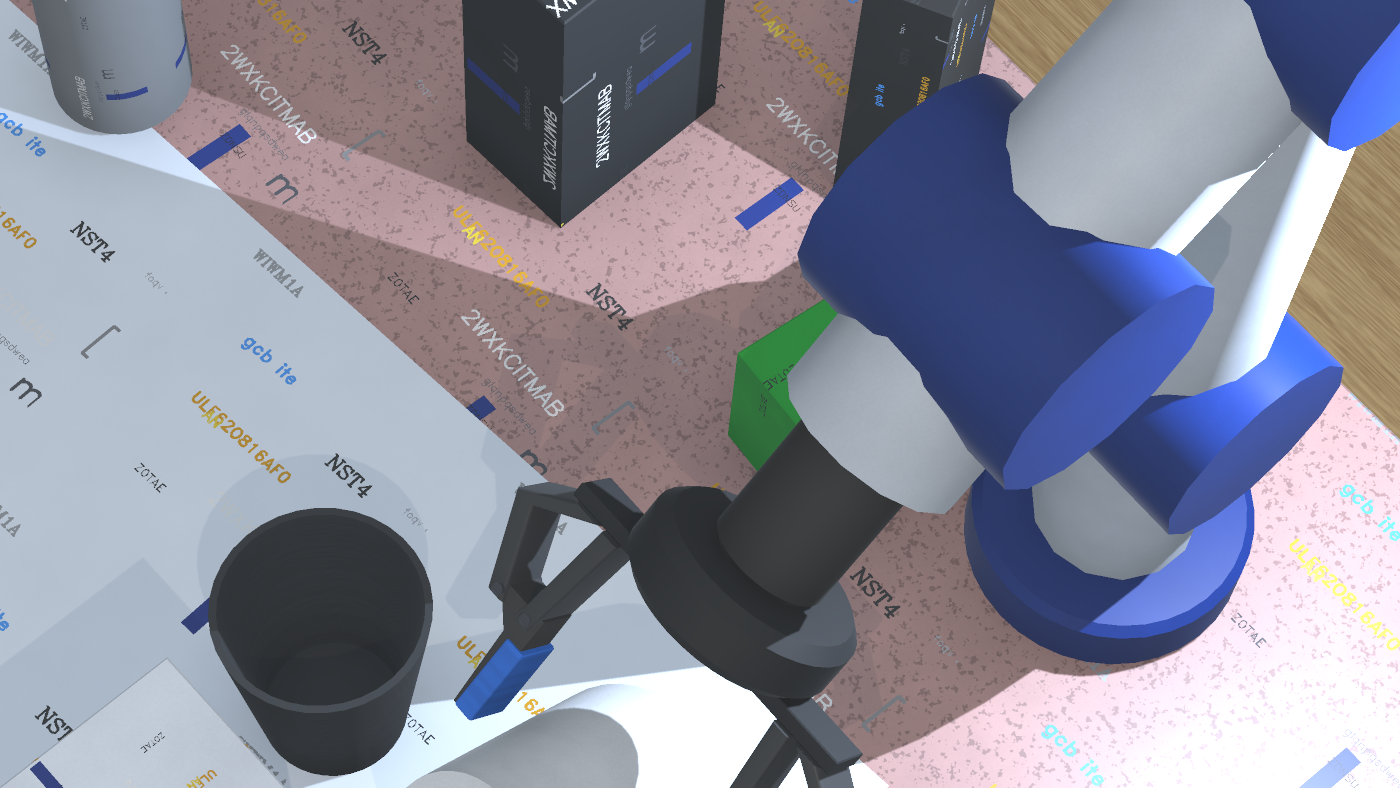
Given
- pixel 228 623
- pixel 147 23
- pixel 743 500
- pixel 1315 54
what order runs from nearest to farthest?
pixel 1315 54 < pixel 743 500 < pixel 228 623 < pixel 147 23

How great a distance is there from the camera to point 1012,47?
248.6 centimetres

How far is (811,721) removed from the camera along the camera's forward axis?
1086mm

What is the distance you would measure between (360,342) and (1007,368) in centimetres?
48.8

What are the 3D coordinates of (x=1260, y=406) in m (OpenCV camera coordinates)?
(0.204, 0.005, 1.195)

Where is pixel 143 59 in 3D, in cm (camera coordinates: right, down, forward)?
(-23.9, -14.4, 141.3)

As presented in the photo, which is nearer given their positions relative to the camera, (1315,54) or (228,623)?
(1315,54)

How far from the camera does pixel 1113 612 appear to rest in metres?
1.341

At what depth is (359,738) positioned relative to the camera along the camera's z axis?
1.283 metres

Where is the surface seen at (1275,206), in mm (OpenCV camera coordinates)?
(190, -62, 1084)

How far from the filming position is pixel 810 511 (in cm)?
106.1

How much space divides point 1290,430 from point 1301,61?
30.3 centimetres

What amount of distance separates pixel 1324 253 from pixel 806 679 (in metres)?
1.419

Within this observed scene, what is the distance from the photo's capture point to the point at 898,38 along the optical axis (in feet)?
4.387

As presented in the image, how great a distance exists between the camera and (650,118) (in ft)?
4.727

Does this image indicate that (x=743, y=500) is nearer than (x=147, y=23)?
Yes

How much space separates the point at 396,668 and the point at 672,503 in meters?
0.286

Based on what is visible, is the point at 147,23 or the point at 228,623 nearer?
the point at 228,623

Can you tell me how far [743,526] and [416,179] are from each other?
1.424ft

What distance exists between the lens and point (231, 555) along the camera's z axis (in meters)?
1.263

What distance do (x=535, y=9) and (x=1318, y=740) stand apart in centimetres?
43.9

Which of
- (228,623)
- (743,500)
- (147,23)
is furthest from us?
(147,23)

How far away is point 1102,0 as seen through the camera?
2.509m
